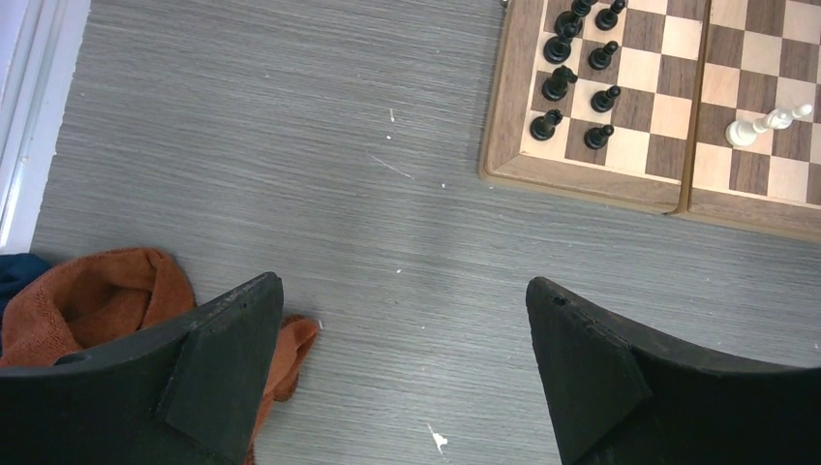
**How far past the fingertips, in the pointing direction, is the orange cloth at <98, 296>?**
Approximately 2.4 inches

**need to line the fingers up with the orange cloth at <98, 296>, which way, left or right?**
Left

